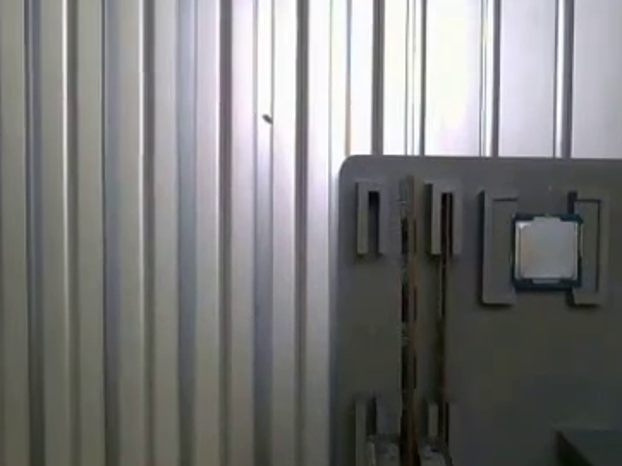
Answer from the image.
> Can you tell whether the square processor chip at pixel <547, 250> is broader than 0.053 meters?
No
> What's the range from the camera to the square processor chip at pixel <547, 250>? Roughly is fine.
34 centimeters
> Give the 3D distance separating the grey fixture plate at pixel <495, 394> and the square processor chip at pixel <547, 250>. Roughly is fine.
8 centimeters
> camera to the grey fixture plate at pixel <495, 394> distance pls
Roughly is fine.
36 centimeters
